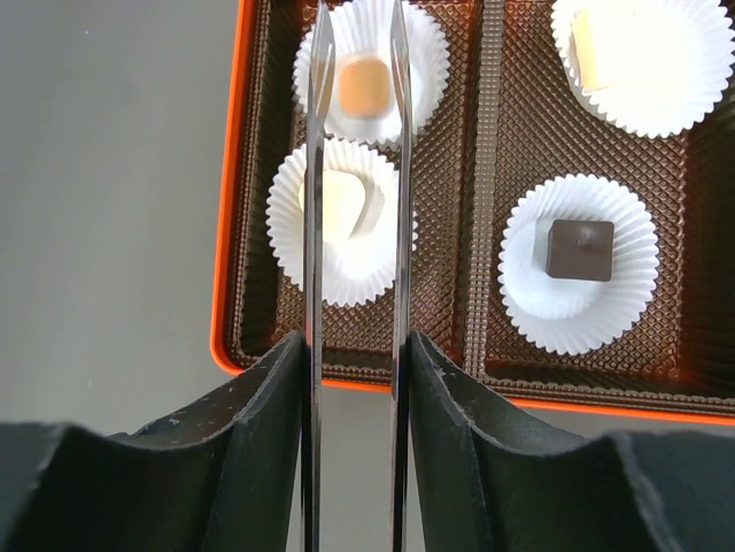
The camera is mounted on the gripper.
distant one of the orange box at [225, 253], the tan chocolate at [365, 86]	the tan chocolate
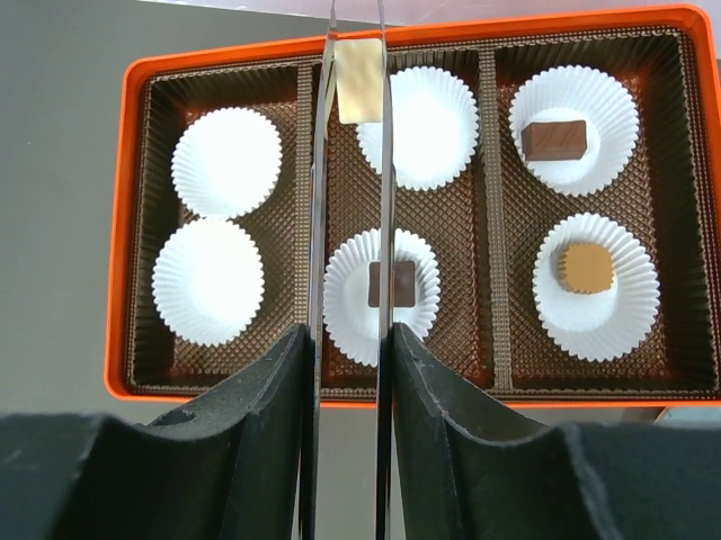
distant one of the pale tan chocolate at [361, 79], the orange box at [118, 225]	the orange box
